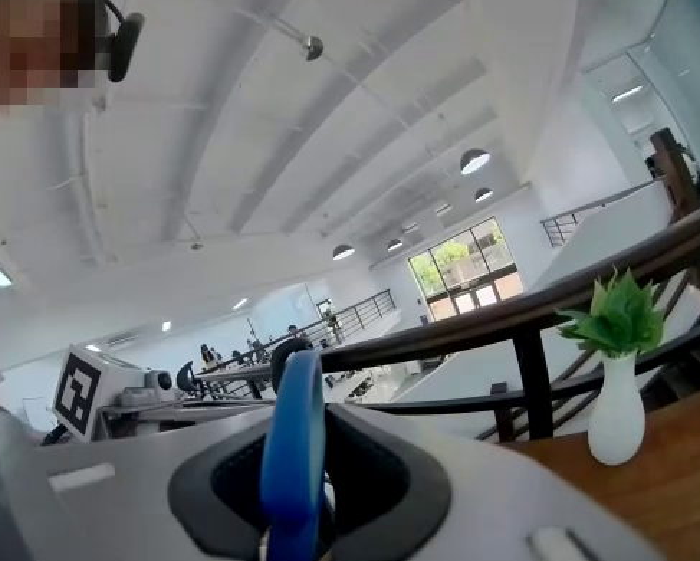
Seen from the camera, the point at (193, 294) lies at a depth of 3.7m.
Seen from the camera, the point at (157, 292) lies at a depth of 3.2m.
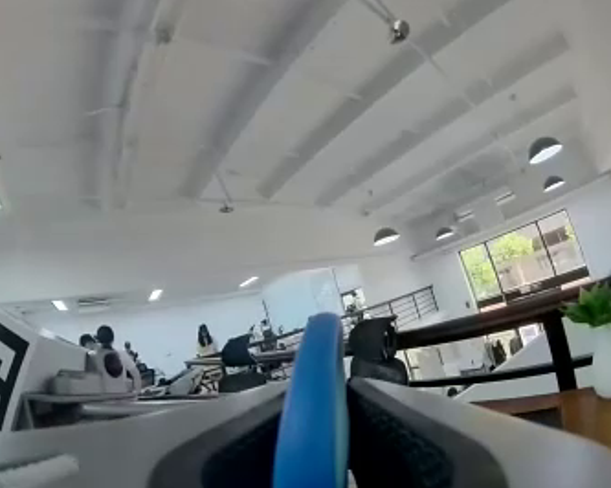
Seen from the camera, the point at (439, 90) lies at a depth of 3.5m.
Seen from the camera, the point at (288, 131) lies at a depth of 3.9m.
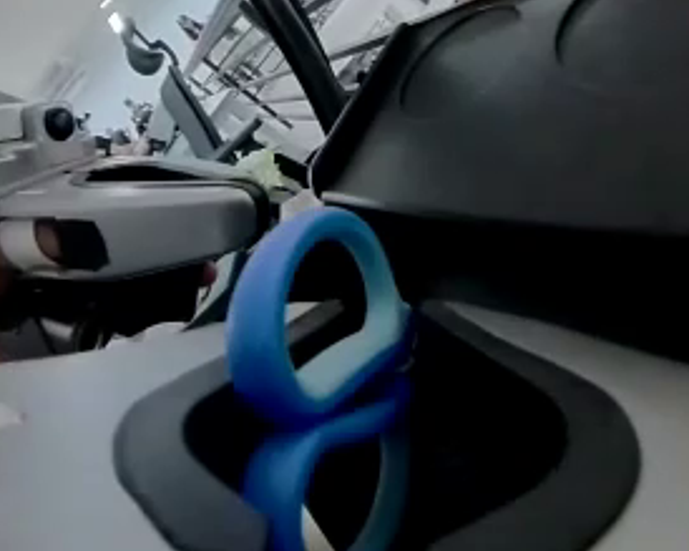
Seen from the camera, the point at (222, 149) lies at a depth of 1.0m.
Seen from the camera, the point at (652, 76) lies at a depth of 0.1m.
